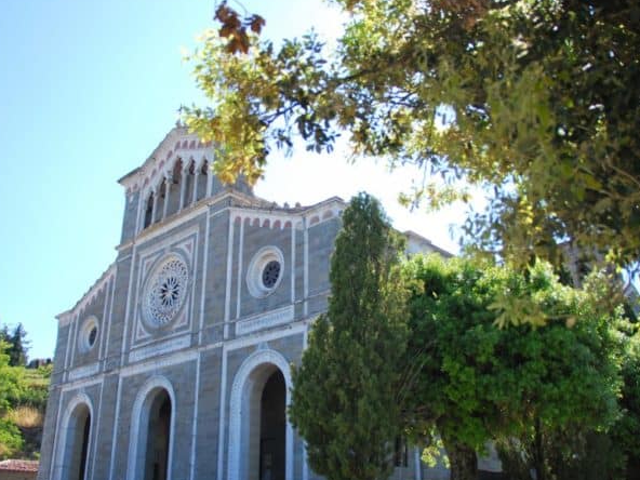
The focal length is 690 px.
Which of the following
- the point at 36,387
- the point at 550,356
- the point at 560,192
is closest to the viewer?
the point at 560,192

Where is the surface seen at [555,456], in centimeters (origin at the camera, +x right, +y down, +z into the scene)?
(549, 507, 1638)

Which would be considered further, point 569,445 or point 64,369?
point 64,369

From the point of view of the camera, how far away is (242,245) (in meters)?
22.7

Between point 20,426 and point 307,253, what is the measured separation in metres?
41.1

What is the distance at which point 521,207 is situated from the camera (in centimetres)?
531

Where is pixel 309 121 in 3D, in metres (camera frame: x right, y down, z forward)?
(-0.10, -1.11, 6.45)

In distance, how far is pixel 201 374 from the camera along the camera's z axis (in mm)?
22234

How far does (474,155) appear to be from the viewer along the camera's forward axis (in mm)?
5893

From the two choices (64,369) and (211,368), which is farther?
(64,369)

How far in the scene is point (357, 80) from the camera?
22.2 feet

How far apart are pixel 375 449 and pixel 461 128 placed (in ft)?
26.0

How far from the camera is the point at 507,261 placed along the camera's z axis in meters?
5.14

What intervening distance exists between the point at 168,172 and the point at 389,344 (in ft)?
57.8

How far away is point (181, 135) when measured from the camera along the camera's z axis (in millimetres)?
27293

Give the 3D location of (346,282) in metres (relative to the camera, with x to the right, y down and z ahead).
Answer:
(0.50, 0.81, 13.21)

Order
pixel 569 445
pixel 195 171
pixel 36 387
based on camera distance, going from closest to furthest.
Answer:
pixel 569 445 < pixel 195 171 < pixel 36 387

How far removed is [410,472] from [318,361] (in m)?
6.94

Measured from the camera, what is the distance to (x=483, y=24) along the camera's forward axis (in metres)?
5.75

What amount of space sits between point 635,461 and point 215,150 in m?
16.2

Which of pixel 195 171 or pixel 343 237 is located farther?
pixel 195 171

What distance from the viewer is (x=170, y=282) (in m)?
25.7

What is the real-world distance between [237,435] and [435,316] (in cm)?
915
